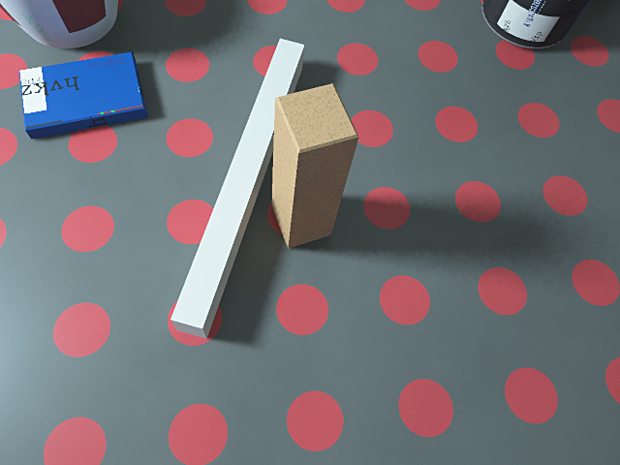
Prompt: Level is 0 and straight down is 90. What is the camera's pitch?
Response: Around 65 deg

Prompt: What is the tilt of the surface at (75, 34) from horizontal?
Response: Around 74 deg

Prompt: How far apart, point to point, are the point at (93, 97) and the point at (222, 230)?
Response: Around 102 mm

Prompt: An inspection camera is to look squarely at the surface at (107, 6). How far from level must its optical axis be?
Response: Around 14 deg

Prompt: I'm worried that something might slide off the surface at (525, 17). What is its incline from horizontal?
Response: Around 90 deg

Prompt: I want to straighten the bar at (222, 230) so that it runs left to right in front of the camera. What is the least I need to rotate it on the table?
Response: Around 75 deg

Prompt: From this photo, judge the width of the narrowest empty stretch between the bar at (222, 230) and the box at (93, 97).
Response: Around 53 mm

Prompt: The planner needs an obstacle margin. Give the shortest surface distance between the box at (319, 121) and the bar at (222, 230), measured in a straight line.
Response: Around 8 mm

